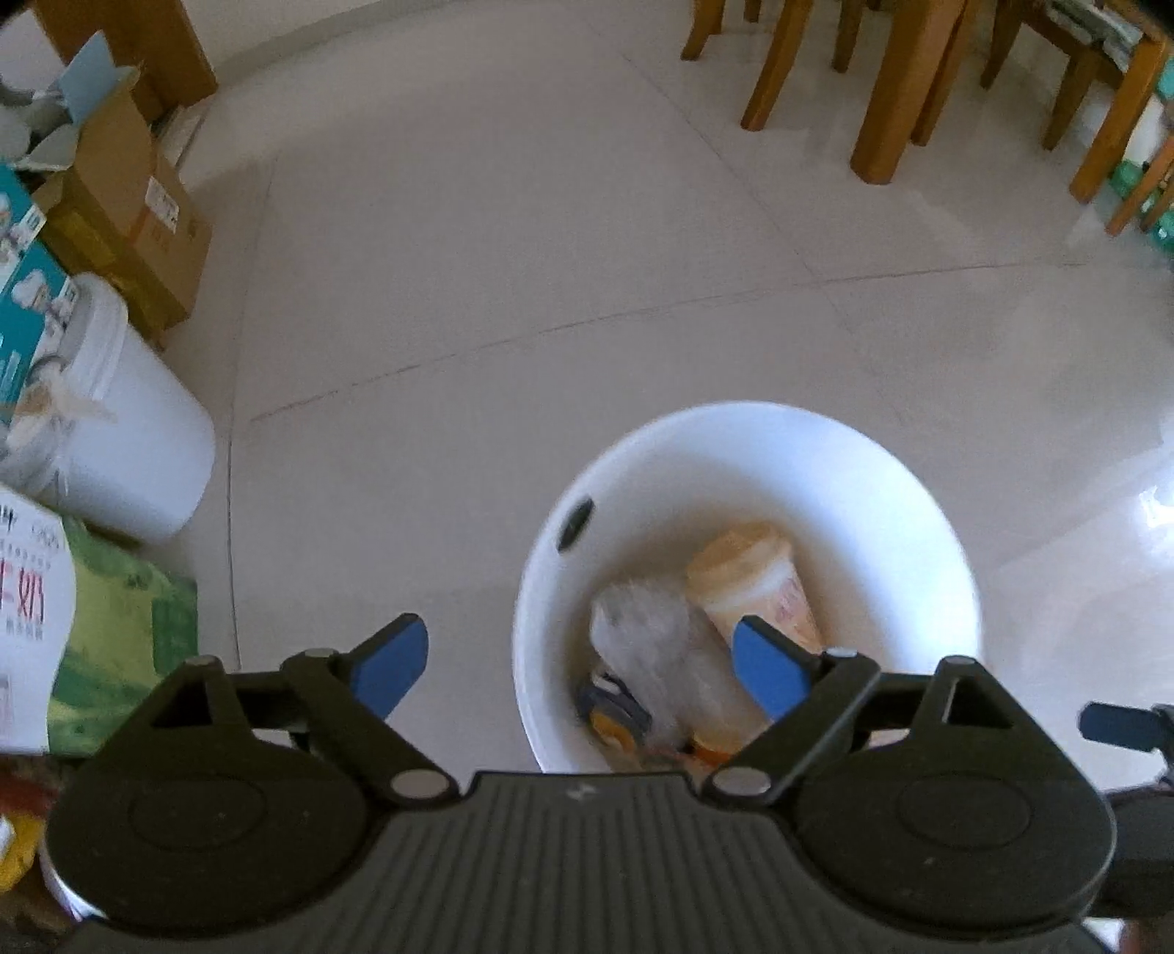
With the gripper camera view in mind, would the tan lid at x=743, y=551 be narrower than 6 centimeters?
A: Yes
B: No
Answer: A
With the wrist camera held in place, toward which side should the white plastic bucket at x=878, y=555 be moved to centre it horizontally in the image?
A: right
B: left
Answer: B
